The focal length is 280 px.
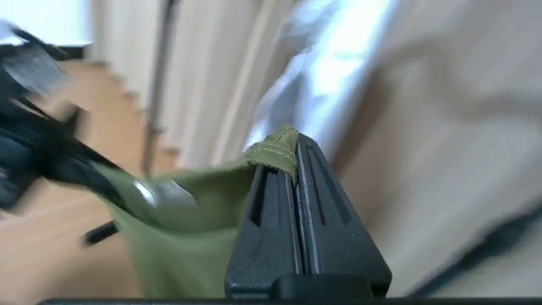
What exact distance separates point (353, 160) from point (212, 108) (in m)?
0.493

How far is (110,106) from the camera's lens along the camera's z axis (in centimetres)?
133.1

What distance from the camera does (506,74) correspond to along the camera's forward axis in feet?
1.487

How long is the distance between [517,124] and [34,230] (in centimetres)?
127.0

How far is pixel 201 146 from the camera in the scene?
1.031 metres

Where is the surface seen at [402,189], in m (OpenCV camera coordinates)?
(0.314, 0.088, 0.640)

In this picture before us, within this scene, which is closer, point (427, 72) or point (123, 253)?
point (427, 72)

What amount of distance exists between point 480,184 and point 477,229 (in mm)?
105

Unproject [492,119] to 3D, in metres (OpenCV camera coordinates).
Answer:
(0.402, -0.057, 0.486)

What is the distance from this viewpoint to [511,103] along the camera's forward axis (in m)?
0.462

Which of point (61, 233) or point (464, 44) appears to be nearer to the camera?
point (464, 44)

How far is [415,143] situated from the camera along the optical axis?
1.921ft

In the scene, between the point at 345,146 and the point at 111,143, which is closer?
the point at 345,146

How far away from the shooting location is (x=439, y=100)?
0.528 m

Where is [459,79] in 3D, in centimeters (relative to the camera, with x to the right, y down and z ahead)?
(35.0, -13.3, 49.7)

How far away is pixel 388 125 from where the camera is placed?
0.608 metres

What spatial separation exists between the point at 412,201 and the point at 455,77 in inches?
11.10

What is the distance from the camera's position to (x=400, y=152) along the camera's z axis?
2.004ft

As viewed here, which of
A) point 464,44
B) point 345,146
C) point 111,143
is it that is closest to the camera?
point 464,44

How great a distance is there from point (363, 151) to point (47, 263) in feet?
3.145

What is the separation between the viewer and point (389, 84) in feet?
1.899

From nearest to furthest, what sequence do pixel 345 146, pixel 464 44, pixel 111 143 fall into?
pixel 464 44, pixel 345 146, pixel 111 143

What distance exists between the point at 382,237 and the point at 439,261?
0.133m
